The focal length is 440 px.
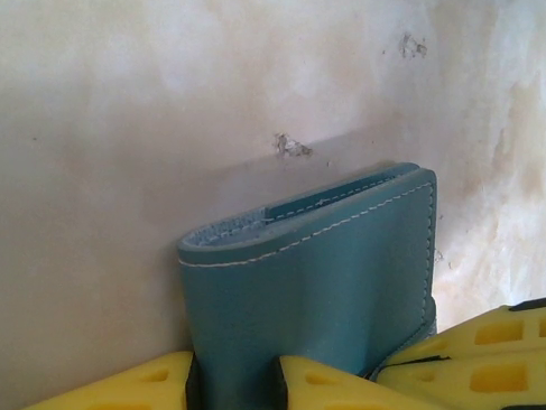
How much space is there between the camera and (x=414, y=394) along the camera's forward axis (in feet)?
0.305

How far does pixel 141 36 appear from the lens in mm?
74

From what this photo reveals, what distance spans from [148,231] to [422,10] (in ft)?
0.331

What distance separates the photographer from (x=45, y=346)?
2.77 inches

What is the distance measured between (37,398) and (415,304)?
0.096 m

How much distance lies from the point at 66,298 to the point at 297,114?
0.062 metres

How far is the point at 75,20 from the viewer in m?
0.066

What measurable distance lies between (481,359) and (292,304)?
4.4cm

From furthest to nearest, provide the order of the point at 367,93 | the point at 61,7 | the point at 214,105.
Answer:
the point at 367,93, the point at 214,105, the point at 61,7

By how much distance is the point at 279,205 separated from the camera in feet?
0.329

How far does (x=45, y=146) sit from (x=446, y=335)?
0.328 ft

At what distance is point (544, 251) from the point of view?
0.236m

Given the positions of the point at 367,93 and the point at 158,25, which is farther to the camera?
the point at 367,93

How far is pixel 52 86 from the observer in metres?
0.065

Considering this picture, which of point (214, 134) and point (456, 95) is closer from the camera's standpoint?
point (214, 134)

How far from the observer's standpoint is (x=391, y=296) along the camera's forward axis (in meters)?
0.115

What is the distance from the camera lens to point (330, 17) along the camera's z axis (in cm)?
10.4

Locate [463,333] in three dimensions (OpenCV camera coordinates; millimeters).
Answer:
(46, 31, 110)

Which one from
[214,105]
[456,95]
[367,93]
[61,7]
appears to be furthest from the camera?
[456,95]

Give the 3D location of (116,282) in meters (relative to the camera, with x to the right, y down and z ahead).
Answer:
(-0.028, 0.014, 0.078)

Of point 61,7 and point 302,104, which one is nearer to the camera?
point 61,7

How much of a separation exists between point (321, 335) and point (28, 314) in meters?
0.058

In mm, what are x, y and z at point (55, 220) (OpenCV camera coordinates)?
(-35, 2, 69)
